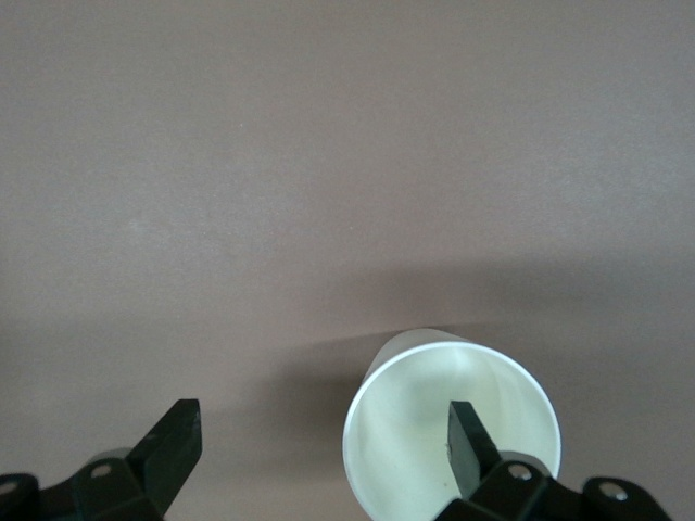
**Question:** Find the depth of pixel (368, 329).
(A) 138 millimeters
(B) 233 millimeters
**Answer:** B

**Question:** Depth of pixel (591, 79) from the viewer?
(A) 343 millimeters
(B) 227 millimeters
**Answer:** B

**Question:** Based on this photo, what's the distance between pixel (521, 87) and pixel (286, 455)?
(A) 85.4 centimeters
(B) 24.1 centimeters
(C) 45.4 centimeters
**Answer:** B

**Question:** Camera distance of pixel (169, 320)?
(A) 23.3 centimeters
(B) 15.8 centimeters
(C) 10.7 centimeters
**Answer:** A

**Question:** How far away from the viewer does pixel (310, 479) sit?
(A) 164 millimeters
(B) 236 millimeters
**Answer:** B

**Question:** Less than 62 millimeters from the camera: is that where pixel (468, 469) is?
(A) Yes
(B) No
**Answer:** B

